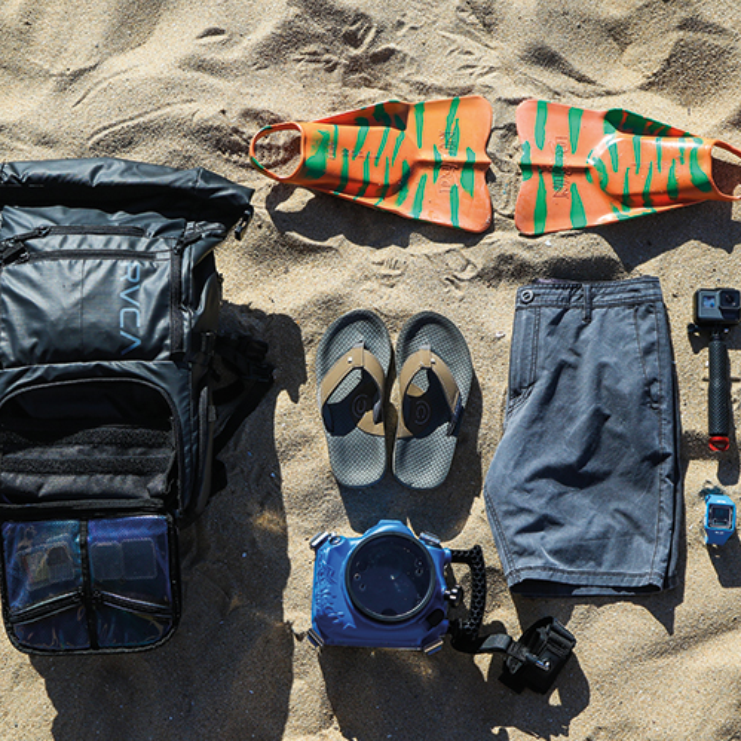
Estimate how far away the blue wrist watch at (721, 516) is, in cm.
301.2
